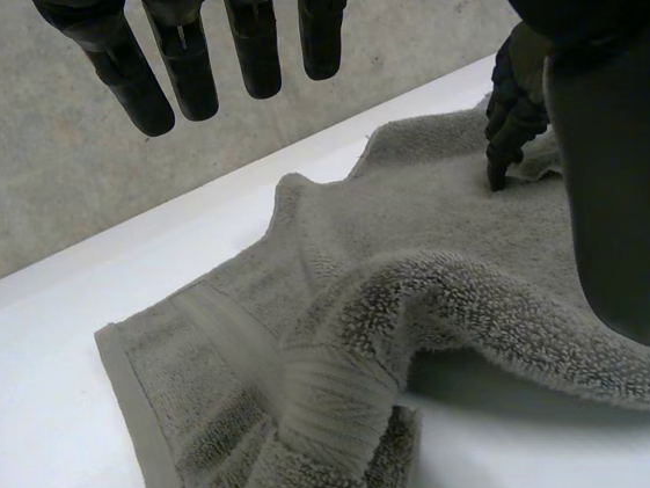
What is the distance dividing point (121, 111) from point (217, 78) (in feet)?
0.51

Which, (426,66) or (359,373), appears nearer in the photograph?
(359,373)

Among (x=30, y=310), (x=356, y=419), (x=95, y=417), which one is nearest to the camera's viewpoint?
(x=356, y=419)

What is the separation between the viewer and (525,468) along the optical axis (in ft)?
0.57

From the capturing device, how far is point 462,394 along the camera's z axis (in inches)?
8.30

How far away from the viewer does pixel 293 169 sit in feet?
2.15

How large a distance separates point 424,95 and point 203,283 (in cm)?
56.0

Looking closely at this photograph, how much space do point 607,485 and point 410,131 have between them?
355 millimetres

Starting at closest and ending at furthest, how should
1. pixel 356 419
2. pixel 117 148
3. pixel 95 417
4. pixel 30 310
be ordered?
1. pixel 356 419
2. pixel 95 417
3. pixel 30 310
4. pixel 117 148

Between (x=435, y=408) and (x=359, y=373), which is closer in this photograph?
(x=359, y=373)

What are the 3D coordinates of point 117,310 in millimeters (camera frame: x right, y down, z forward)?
(-201, 64, 443)

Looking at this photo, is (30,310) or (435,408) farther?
(30,310)

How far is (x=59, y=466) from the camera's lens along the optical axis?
277 mm

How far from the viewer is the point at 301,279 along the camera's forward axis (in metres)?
0.34

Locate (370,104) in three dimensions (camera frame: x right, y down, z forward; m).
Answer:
(0.084, -0.257, 0.840)

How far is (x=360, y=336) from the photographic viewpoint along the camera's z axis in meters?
0.16

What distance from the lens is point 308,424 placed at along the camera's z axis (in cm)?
15.0

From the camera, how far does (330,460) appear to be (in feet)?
0.47

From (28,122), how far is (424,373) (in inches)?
26.16

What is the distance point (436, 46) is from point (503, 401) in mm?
806

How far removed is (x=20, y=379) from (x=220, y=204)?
315mm

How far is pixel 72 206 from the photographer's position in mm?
694

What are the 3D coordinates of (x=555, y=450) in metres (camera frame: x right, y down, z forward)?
(0.090, 0.081, 0.175)
